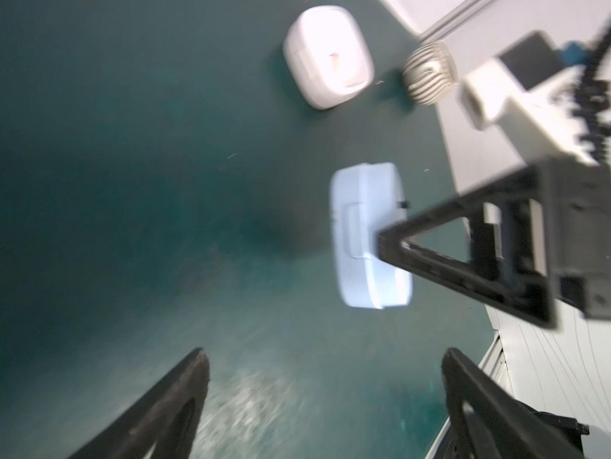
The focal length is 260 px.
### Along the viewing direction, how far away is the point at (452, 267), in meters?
0.123 meters

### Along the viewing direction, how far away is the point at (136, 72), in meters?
0.178 meters

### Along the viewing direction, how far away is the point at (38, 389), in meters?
0.129 meters

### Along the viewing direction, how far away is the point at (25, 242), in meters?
0.133 meters

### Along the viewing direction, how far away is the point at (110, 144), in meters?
0.162 meters

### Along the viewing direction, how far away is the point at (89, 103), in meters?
0.158 meters

